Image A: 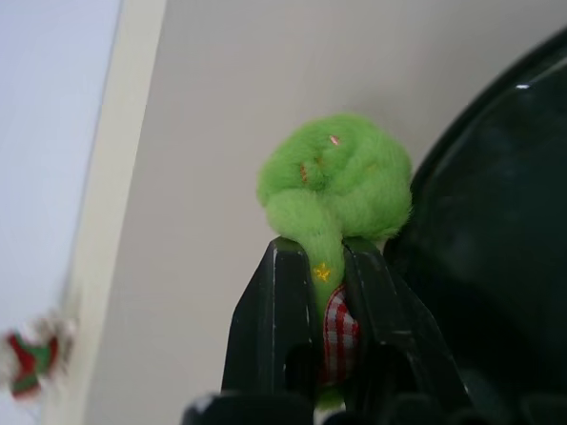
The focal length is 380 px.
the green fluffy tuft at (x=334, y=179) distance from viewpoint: 0.102m
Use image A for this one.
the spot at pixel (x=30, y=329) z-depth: 0.424m
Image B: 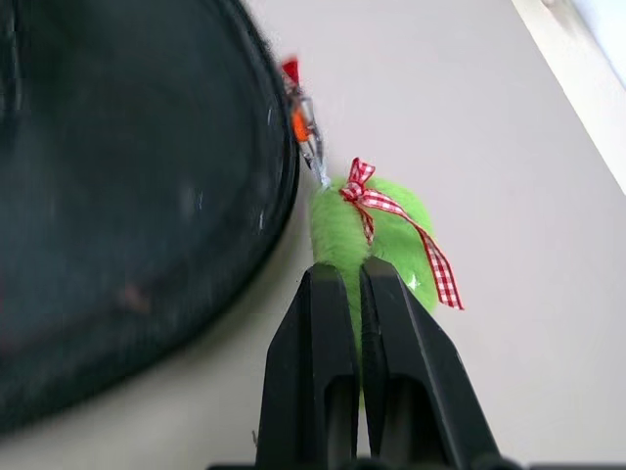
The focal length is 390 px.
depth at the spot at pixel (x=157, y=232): 0.119m
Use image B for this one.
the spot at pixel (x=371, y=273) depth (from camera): 0.083m
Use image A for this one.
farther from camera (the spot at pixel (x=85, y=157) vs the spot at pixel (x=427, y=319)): The spot at pixel (x=85, y=157)
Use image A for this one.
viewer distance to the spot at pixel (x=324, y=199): 0.098m
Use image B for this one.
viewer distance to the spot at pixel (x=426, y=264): 0.126m
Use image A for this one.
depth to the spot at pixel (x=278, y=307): 0.065m
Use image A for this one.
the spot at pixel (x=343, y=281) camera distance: 0.079m
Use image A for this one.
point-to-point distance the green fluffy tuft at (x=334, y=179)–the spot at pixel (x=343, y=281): 0.033m
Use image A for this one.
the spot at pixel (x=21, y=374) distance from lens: 0.384m
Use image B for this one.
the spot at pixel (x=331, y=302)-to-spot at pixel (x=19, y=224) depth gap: 0.029m
